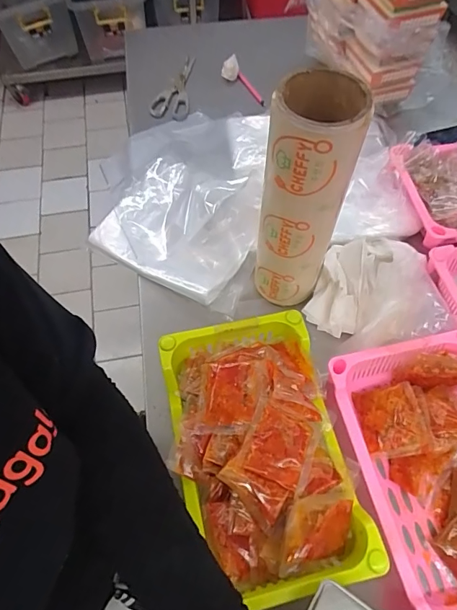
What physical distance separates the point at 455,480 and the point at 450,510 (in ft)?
0.111

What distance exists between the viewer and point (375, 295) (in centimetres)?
55.9

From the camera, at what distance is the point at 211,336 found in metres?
0.544

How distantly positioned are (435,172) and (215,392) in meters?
0.511

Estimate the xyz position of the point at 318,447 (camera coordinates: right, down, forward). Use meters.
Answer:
(0.106, 0.167, 0.496)

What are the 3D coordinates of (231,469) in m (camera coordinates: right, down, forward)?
(0.003, 0.179, 0.460)

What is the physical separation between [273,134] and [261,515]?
393mm

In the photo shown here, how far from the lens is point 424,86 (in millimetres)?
785

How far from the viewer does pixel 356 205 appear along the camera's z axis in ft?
2.193

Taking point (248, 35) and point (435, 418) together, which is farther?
point (248, 35)

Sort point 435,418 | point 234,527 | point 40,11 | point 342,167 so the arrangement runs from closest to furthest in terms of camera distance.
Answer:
point 342,167 < point 234,527 < point 435,418 < point 40,11

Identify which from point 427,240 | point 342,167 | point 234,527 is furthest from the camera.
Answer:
point 427,240

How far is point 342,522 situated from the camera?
45.3 centimetres

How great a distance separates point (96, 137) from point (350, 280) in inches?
65.07

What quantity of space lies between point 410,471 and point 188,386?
0.286m

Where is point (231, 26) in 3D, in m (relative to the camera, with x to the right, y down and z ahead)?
(0.008, -0.657, 0.996)

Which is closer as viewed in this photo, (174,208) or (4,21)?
(174,208)

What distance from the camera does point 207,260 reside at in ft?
2.092

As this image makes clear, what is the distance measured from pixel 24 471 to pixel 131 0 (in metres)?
2.005

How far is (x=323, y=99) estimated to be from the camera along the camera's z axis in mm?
423

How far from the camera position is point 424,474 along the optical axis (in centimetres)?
49.9

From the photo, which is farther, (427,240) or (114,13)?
(114,13)

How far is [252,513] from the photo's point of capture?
0.460 m
